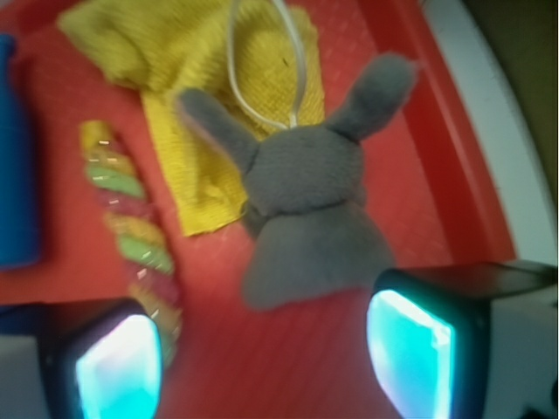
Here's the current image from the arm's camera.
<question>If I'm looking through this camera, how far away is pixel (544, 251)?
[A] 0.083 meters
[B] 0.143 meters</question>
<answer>[B] 0.143 meters</answer>
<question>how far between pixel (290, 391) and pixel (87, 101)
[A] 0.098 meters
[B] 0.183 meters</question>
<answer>[B] 0.183 meters</answer>
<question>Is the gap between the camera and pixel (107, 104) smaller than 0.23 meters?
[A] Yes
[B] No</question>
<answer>[A] Yes</answer>
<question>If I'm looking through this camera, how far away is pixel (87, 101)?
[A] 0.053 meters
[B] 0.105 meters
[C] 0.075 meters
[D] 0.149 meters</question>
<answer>[D] 0.149 meters</answer>
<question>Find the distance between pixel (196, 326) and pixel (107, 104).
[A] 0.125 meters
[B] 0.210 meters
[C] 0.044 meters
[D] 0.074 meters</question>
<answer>[A] 0.125 meters</answer>
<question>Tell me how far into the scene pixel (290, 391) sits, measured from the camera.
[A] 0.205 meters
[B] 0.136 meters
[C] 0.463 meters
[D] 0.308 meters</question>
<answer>[B] 0.136 meters</answer>
